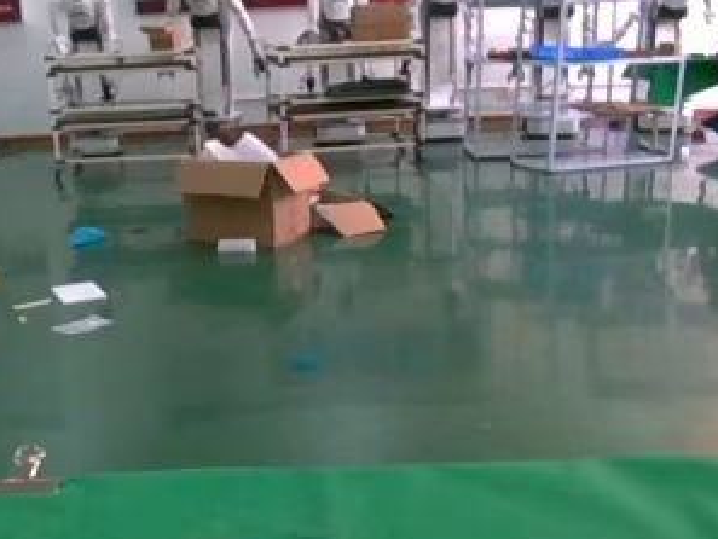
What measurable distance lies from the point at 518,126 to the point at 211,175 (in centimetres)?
353.5

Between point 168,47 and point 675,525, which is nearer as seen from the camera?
point 675,525

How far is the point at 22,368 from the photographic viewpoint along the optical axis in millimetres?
3281

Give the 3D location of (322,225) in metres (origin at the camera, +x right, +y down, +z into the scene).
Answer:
(-0.203, -0.229, 5.085)

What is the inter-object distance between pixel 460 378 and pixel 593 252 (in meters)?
1.791

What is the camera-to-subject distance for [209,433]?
2.820 metres

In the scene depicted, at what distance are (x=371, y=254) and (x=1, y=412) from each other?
223.0 centimetres

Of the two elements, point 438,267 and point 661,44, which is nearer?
point 438,267

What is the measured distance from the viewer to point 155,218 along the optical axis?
209.87 inches

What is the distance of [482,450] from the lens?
9.106ft

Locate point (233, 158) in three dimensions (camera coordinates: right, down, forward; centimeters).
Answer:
(-58.0, -50.6, 432.7)

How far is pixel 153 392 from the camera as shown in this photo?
309.5 cm

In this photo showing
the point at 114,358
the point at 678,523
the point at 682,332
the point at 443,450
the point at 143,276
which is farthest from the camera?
the point at 143,276

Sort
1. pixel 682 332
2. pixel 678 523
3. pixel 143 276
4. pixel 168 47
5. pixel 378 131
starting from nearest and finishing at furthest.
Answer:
pixel 678 523, pixel 682 332, pixel 143 276, pixel 168 47, pixel 378 131

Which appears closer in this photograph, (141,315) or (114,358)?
(114,358)

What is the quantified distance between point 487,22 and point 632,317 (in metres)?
4.001

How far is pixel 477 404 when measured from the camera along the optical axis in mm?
3078

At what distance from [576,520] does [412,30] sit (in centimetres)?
685.0

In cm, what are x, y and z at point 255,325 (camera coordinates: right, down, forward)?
(-41.8, 22.2, 374.7)

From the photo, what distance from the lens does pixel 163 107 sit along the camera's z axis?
6729mm

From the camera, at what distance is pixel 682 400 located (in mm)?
3158

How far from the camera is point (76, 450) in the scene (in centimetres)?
268.4

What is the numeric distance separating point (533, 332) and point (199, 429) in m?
1.476
